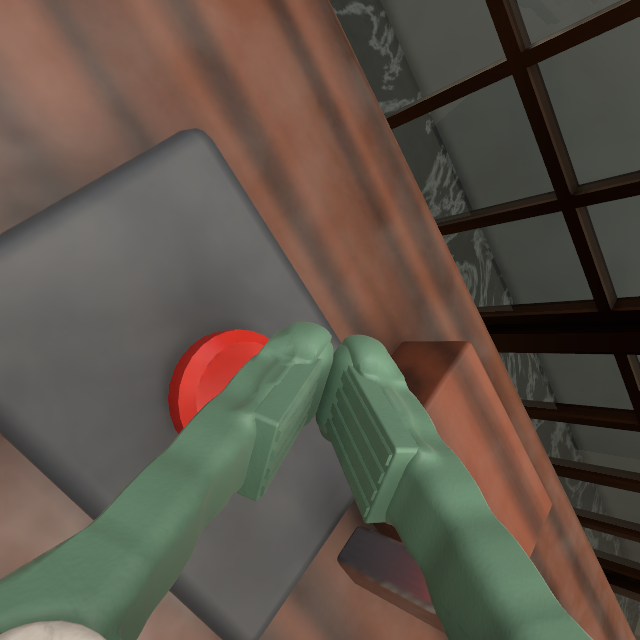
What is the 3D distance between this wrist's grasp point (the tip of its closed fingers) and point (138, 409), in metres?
0.060

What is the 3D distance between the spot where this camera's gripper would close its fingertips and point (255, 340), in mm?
37

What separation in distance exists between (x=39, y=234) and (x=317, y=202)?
154 millimetres

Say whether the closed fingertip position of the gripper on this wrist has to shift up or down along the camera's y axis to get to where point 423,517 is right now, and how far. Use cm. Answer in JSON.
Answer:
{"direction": "down", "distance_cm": 2.3}

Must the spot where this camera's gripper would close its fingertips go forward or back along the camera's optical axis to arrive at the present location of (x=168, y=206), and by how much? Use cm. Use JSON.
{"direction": "forward", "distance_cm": 2.2}

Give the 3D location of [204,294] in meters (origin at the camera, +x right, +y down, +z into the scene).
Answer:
(-0.039, -0.009, 0.164)

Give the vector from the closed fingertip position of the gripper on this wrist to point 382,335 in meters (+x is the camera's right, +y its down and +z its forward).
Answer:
(0.036, -0.005, 0.155)

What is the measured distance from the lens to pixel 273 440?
95 mm

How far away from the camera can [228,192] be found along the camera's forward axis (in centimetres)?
17.1

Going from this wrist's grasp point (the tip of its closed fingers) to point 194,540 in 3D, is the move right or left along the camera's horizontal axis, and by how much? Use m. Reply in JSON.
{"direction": "left", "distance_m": 0.022}

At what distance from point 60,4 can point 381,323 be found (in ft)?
0.693

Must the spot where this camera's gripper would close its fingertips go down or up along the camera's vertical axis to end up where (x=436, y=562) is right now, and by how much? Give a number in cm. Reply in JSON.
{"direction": "down", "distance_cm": 3.0}

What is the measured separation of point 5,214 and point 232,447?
0.140 m

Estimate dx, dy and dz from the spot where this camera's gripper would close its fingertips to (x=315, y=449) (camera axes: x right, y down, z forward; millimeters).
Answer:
(-3, 37, 56)

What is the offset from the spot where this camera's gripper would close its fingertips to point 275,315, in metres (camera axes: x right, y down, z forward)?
(-0.018, -0.016, 0.047)

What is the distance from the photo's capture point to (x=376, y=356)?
120 millimetres

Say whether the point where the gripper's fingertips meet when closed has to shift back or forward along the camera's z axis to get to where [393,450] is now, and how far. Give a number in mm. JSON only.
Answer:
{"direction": "back", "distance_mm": 39}

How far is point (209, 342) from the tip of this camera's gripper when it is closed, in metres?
0.042

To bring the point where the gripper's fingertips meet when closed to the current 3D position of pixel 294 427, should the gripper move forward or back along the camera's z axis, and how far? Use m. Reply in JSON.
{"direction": "back", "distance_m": 0.023}

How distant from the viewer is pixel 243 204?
0.175 metres
